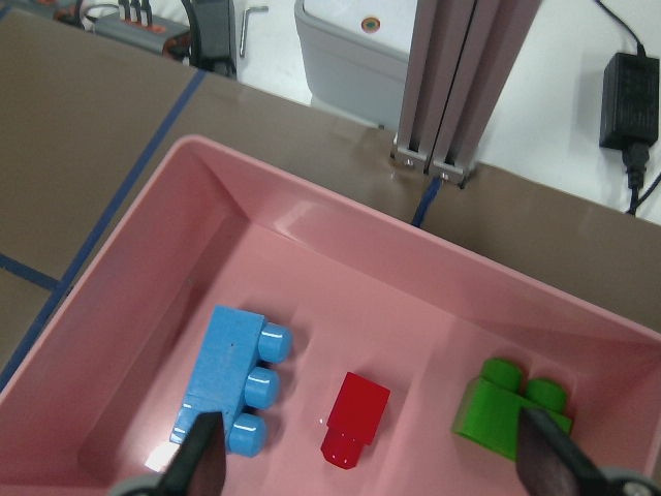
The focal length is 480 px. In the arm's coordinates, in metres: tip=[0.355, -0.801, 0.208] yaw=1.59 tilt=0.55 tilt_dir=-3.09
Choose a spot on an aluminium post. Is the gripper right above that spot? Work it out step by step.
Aluminium post: at (465, 84)
Spot straight below the gripper: (361, 444)
Gap right in the image ≈ 0.073 m
Gap up in the image ≈ 0.200 m
Image right, in the arm's axes = (cos(yaw), sin(yaw)) = (cos(1.59), sin(1.59)) = (-0.019, 1.000)
Image up, in the arm's axes = (-sin(yaw), cos(yaw)) = (-1.000, -0.019)
Move = gap right × image right + gap up × image up = 0.073 × (-0.019, 1.000) + 0.200 × (-1.000, -0.019) = (-0.201, 0.069) m
Target = tip + move = (0.355, -0.801) + (-0.201, 0.069) = (0.154, -0.732) m
Distance to move = √((-0.201)² + 0.069²) = 0.213 m
Lined up (within 0.02 m)? 0.213 ≥ 0.02, so no
